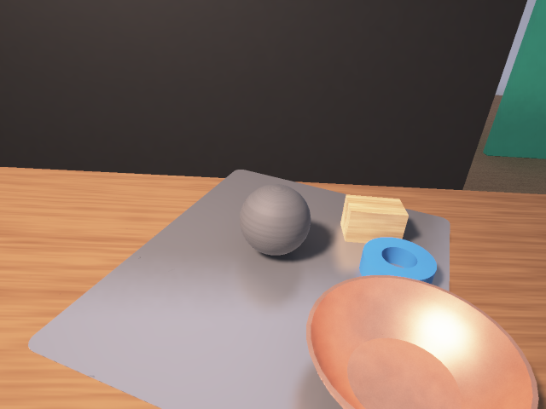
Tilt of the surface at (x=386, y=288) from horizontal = 62°
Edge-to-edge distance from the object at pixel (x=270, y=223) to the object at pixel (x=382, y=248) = 5.3cm
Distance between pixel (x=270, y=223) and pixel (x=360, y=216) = 10.6cm
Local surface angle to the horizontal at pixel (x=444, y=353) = 35°
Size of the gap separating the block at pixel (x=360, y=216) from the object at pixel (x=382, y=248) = 1.5cm
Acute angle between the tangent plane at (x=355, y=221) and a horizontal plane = 90°
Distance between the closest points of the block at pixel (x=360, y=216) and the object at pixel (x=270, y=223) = 4.5cm
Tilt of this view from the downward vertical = 61°
